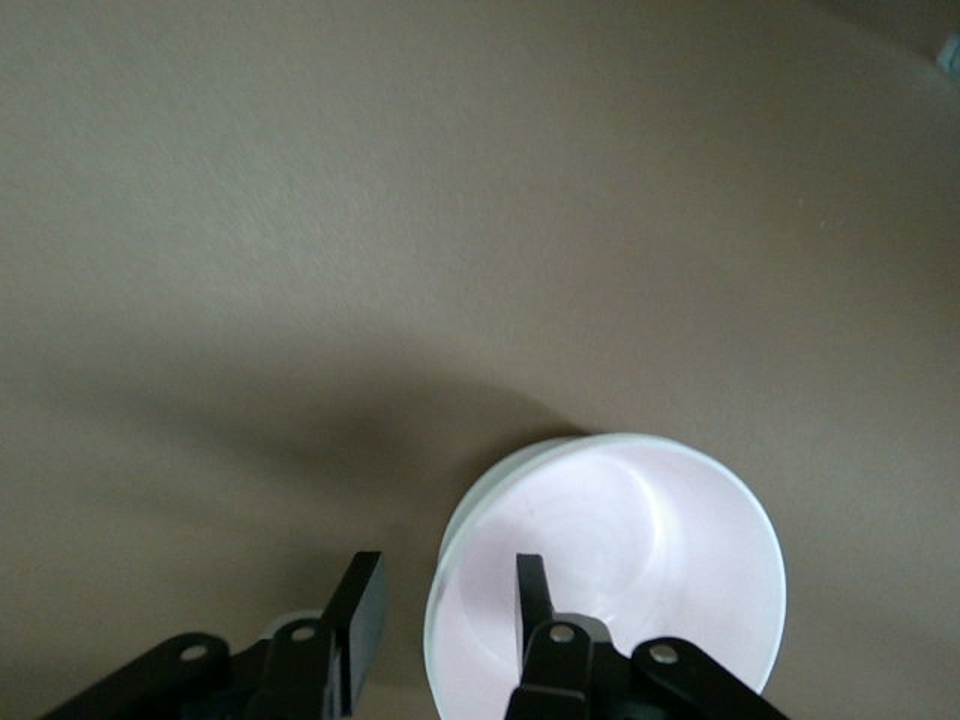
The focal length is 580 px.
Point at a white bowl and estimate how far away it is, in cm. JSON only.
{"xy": [657, 546], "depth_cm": 21.8}
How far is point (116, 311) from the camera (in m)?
0.179
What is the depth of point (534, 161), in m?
0.205
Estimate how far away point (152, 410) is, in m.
0.184
